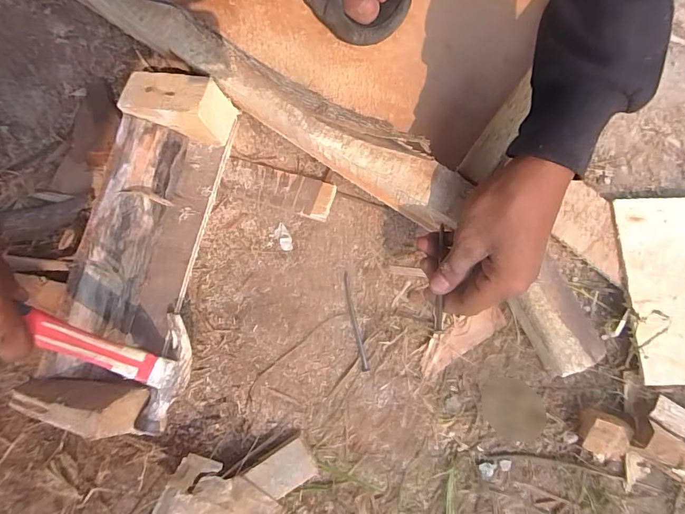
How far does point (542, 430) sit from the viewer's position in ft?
1.313

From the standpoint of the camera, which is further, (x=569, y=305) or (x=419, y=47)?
(x=419, y=47)

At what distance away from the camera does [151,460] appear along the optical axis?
15.21 inches

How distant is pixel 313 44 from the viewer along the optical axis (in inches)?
17.19

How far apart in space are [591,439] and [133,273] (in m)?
0.455

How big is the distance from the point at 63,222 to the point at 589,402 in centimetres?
56.0

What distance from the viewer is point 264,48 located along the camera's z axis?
1.433 feet

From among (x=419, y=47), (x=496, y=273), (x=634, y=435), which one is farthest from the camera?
(x=419, y=47)

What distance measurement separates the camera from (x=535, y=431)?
401mm

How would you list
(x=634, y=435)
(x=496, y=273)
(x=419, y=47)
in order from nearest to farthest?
(x=496, y=273), (x=634, y=435), (x=419, y=47)

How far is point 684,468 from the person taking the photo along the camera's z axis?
1.139ft

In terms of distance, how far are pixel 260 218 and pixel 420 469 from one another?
0.976ft

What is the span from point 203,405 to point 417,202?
285 mm

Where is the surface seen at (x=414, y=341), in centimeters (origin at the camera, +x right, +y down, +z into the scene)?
(7.3, 8.5, 41.9)

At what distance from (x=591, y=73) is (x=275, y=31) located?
31.6 centimetres

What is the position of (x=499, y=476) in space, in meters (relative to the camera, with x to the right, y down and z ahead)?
(0.151, 0.211, 0.398)

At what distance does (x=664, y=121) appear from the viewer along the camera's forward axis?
45.5 centimetres

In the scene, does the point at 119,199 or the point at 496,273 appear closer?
the point at 496,273

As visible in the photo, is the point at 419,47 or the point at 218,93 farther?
the point at 419,47

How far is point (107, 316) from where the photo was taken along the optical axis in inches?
14.95

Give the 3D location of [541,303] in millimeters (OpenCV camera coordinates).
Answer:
(185, 43, 384)

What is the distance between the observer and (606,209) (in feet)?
1.390

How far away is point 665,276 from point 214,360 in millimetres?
451
